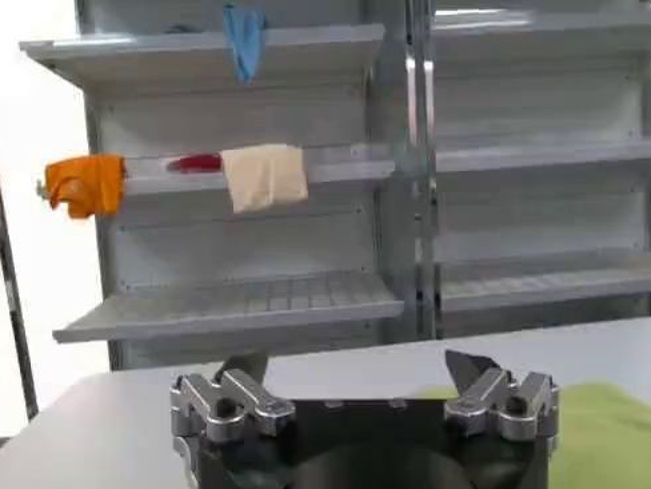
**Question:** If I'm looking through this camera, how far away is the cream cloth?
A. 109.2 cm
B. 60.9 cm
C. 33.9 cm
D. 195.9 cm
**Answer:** A. 109.2 cm

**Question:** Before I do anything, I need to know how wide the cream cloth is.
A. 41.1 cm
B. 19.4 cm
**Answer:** B. 19.4 cm

